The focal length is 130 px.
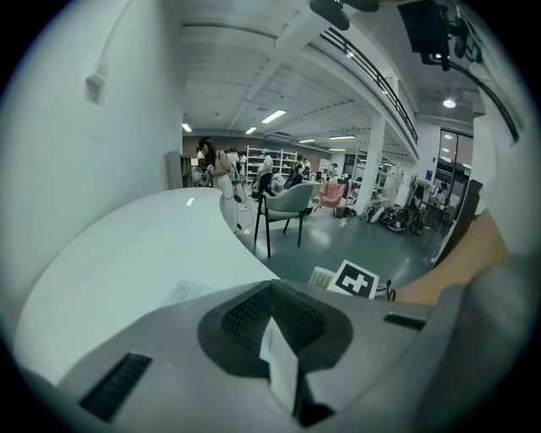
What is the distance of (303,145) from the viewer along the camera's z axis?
483.5 centimetres

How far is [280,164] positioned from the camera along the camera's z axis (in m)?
4.886

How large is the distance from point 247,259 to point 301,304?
7.19 inches

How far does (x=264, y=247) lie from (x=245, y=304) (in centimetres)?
143.2

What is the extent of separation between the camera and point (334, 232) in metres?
1.970

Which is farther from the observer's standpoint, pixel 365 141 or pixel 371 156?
pixel 365 141

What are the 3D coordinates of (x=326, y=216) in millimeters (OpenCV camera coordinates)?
(1401, -17, 2930)

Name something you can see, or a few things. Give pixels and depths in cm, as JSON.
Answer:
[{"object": "grey chair", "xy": [285, 205], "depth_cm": 111.3}]

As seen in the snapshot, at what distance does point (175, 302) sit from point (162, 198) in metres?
0.605

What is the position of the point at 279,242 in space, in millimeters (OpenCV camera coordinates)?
(133, 312, 1587)

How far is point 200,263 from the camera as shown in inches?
8.24

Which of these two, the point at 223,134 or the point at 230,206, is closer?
the point at 230,206

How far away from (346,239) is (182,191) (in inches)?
81.11

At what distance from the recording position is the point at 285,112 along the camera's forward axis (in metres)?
2.506

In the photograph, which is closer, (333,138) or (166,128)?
(166,128)

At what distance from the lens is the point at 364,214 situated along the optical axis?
2432mm

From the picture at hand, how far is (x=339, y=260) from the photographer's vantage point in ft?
4.297

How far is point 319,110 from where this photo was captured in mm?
2784
